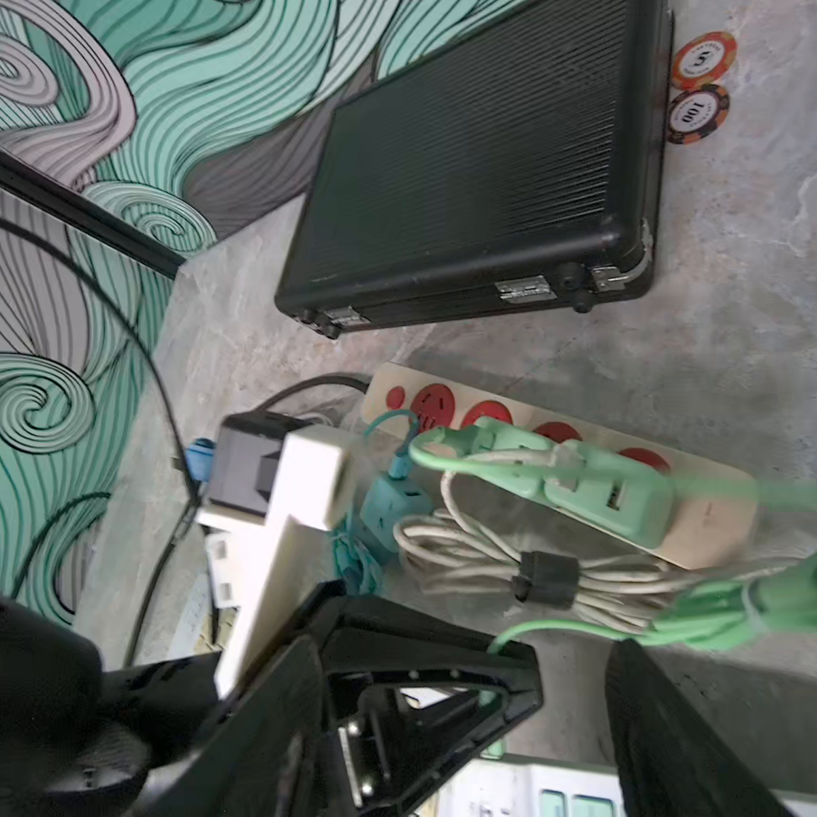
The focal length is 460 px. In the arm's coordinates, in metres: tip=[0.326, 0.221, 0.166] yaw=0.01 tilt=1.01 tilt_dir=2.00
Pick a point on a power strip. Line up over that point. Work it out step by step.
Power strip: at (711, 527)
Going straight down, the gripper lands at: (646, 646)
Offset right in the picture ≈ 0.039 m
Offset up in the picture ≈ 0.044 m
Picture right, in the arm's axes = (cos(yaw), sin(yaw)) = (cos(0.01), sin(0.01)) = (1.000, 0.010)
Picture up, in the arm's axes = (-sin(yaw), cos(yaw)) = (-0.010, 1.000)
Move = offset right × picture right + offset up × picture up = 0.039 × (1.000, 0.010) + 0.044 × (-0.010, 1.000) = (0.039, 0.044) m
Target = tip + move = (0.326, 0.221) + (0.039, 0.044) = (0.365, 0.265) m
Length of the move = √(0.039² + 0.044²) = 0.059 m
Lined up before the move (within 0.02 m)? 0.059 ≥ 0.02, so no
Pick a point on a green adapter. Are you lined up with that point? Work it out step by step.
Green adapter: at (606, 495)
Going straight down, the gripper lands at: (646, 646)
Offset right in the picture ≈ 0.011 m, ignoring height (the point only appears left of the landing spot because of the viewpoint)
Offset up in the picture ≈ 0.049 m
Picture right, in the arm's axes = (cos(yaw), sin(yaw)) = (cos(0.01), sin(0.01)) = (1.000, 0.010)
Picture up, in the arm's axes = (-sin(yaw), cos(yaw)) = (-0.010, 1.000)
Move = offset right × picture right + offset up × picture up = 0.011 × (1.000, 0.010) + 0.049 × (-0.010, 1.000) = (0.011, 0.049) m
Target = tip + move = (0.326, 0.221) + (0.011, 0.049) = (0.337, 0.270) m
Length of the move = √(0.011² + 0.049²) = 0.050 m
Lined up (within 0.02 m)? 0.050 ≥ 0.02, so no
